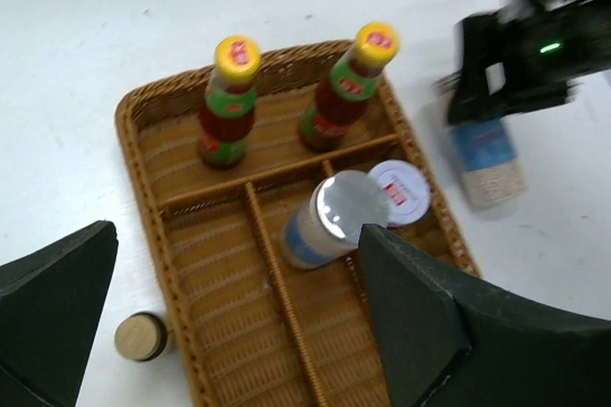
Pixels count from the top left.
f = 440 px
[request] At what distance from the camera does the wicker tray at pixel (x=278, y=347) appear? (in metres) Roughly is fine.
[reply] approx. 0.44 m
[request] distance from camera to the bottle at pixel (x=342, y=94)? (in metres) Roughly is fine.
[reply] approx. 0.38 m
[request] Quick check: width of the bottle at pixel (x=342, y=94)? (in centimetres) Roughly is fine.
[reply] approx. 4 cm
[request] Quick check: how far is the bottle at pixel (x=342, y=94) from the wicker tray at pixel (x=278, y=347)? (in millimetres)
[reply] approx. 252 mm
